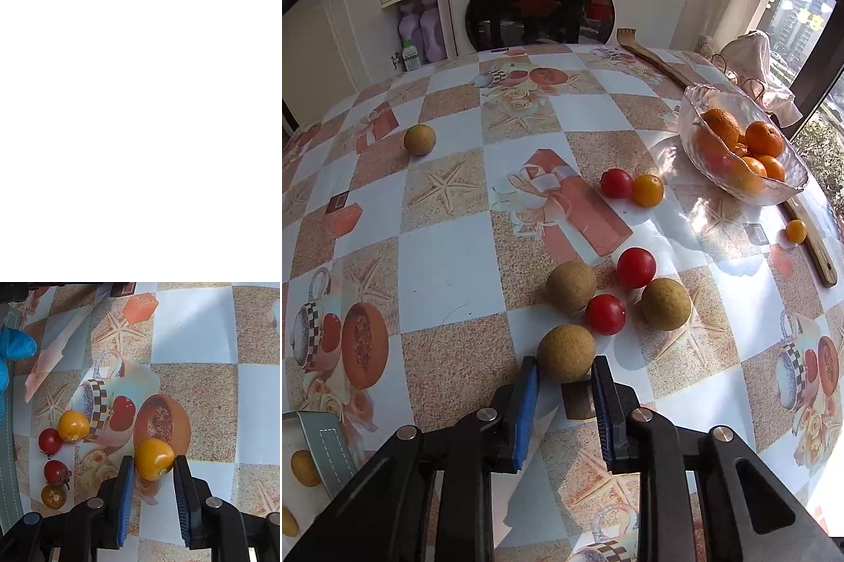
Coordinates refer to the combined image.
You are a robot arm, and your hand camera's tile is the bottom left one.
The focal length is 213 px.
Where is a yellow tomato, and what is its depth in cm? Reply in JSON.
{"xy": [73, 425], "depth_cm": 14.9}
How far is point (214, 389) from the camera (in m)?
0.137
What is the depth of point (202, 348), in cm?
14.2
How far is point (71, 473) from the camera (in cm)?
16.8
